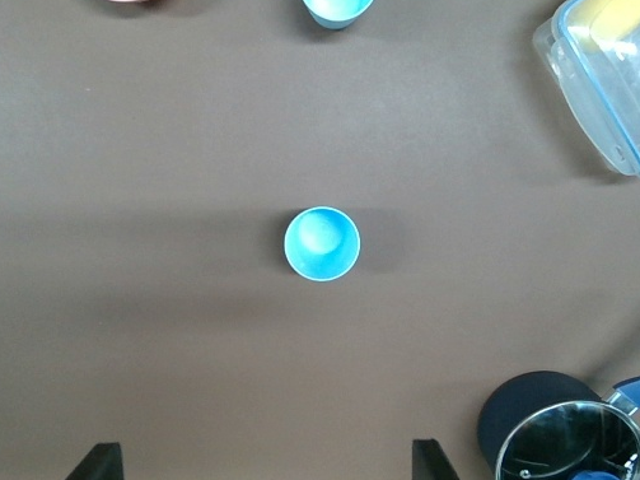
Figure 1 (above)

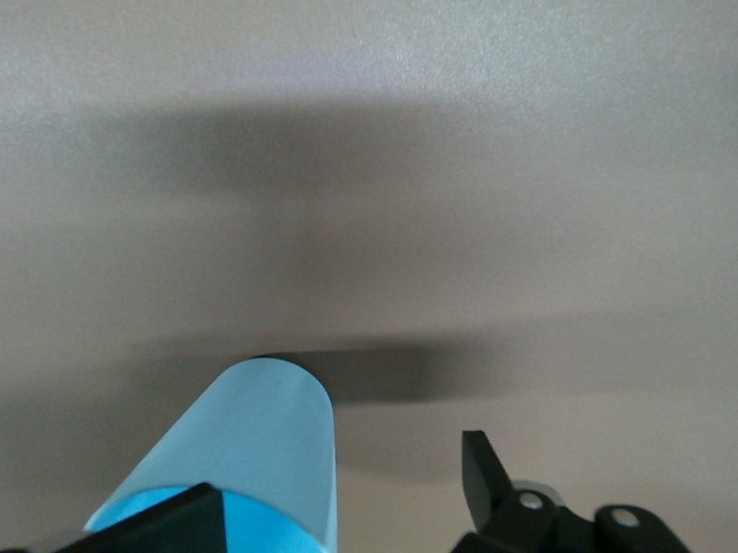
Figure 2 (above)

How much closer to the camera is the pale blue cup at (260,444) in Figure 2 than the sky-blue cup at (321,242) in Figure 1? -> 43.3 cm
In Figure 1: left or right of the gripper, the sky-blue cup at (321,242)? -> Right
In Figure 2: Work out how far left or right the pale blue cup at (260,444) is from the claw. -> 2.4 cm left
